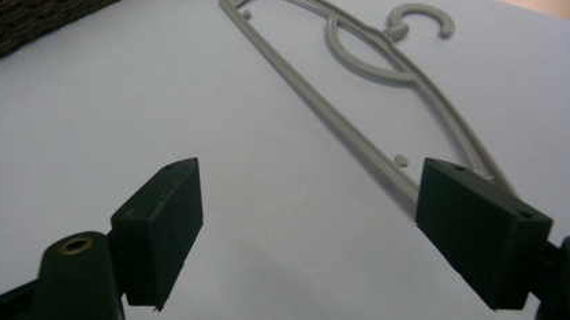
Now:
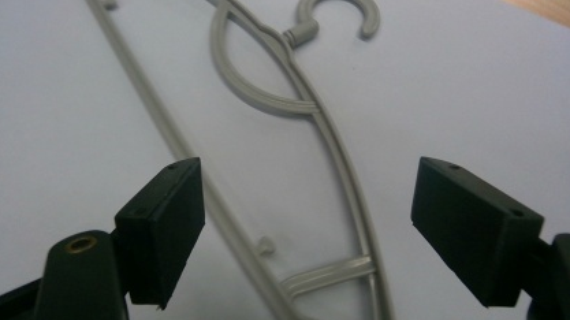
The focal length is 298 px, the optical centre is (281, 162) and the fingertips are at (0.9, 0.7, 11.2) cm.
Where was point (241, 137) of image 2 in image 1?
[361, 96]
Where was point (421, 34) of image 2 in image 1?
[488, 35]
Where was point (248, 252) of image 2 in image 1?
[387, 164]
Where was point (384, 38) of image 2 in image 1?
[458, 38]
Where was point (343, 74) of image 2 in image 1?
[433, 59]
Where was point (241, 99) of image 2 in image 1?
[355, 74]
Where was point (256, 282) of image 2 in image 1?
[398, 189]
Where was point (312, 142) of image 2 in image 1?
[417, 102]
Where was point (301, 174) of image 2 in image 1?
[414, 120]
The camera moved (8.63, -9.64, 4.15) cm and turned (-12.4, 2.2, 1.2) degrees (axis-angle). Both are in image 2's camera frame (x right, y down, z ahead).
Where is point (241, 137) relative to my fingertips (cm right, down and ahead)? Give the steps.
In image 1: (361, 96)
Lens distortion: small
Without the rotation = (361, 96) rotated by (12.4, -2.2, -1.2) degrees = (352, 23)
Disparity in y = 23 - 137 = -114 px
Pixels from centre = 23 - 162 = -139 px
Depth = (focal length * move down - pixels from centre * move ahead) / disparity = (298 * (-9.64) - (-139) * 4.15) / (-114) = (-2872.72 - (-576.85)) / (-114) = -2295.87 / (-114) = 20.1 cm
Right of the camera = (x - centre x) * depth / focal length = (241 - 281) * 20.1 / 298 = -2.7 cm
Down from the camera = (y - centre y) * depth / focal length = (137 - 162) * 20.1 / 298 = -1.7 cm
Offset = (right, down, depth) - fingertips = (-2.7, -1.7, 20.1) - (0.9, 0.7, 11.2) = (-3.6, -2.4, 8.9) cm
If I closed now, would that point be between the fingertips? no
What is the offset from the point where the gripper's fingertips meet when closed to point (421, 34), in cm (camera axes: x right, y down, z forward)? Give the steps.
In image 1: (488, 35)
Lens distortion: small
Without the rotation = (488, 35) rotated by (12.4, -2.2, -1.2) degrees = (493, -50)
Disparity in y = -50 - 34 = -84 px
Pixels from centre = -50 - 162 = -212 px
Depth = (focal length * move down - pixels from centre * move ahead) / disparity = (298 * (-9.64) - (-212) * 4.15) / (-84) = (-2872.72 - (-879.8)) / (-84) = -1992.92 / (-84) = 23.7 cm
Right of the camera ≈ 11.3 cm
Down from the camera ≈ -10.2 cm
Offset = (right, down, depth) - fingertips = (11.3, -10.2, 23.7) - (0.9, 0.7, 11.2) = (10.4, -10.9, 12.5) cm
If I closed now, would that point be between the fingertips? no
